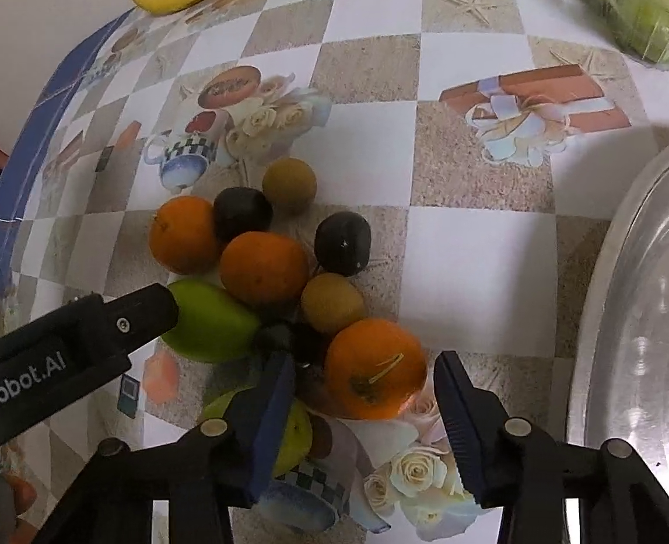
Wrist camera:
Query: Could you estimate how far the surface at [242, 209] is from the camera? Report lengths in cm.
Result: Roughly 16.2 centimetres
Query: Determine whether the surface at [150, 116] is located at a distance greater than 10 centimetres from the camera. (yes/no)
Result: Yes
Query: what is distance of the surface at [134, 212] to the camera
Report lengths in cm.
Result: Roughly 21.9 centimetres
Query: Quick one: depth of the surface at [276, 316]? Report lengths in cm.
Result: Roughly 14.5 centimetres
Query: Which is closer: the surface at [440, 78], the surface at [118, 30]?
Result: The surface at [440, 78]
Query: Report the point-to-point distance between the surface at [150, 116] and the surface at [276, 316]. Report lengths in cm.
Result: Roughly 21.6 centimetres
Query: Less than 10 centimetres between the lens and the surface at [244, 356]? (yes/no)
Result: No
